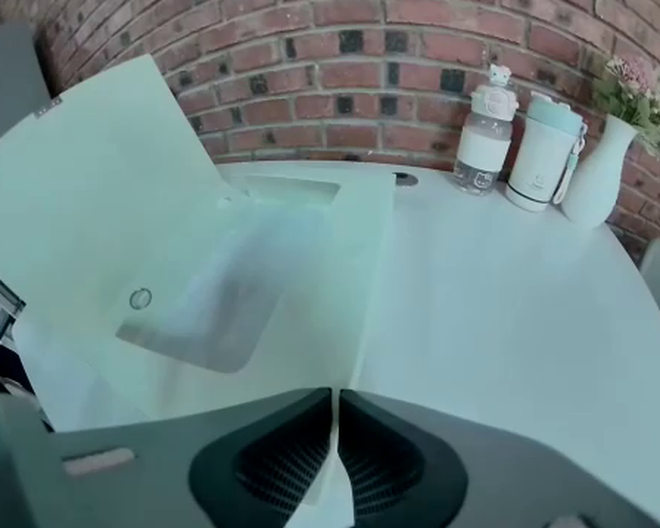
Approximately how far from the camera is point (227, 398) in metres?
0.114

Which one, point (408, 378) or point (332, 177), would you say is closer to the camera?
point (408, 378)

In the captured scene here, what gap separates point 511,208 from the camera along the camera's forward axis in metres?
0.301

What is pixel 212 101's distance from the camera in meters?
0.413

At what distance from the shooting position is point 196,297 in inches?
8.58

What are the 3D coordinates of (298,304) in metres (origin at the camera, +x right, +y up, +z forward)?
(-0.021, -0.027, 0.144)

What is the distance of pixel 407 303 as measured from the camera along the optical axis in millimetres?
207

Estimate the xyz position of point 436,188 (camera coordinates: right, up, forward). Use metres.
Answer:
(0.181, 0.132, 0.350)

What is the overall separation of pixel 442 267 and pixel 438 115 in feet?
1.015

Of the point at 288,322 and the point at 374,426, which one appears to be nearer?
the point at 374,426

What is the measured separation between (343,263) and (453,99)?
1.294 ft

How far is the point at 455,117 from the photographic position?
0.337 metres

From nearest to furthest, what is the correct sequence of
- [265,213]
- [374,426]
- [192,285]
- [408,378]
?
[374,426] → [408,378] → [192,285] → [265,213]

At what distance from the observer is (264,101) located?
0.402 metres

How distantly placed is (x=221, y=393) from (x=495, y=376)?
0.690 feet

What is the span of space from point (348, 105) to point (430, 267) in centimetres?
34.8

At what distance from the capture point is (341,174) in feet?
0.894

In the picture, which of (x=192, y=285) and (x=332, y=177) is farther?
(x=332, y=177)

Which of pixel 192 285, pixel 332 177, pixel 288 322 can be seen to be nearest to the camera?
pixel 288 322

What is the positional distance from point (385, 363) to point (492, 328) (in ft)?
0.370

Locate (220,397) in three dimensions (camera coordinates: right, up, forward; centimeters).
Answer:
(-6.7, -8.0, 11.4)

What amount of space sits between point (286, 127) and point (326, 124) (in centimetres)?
8.8

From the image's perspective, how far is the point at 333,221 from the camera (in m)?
0.193
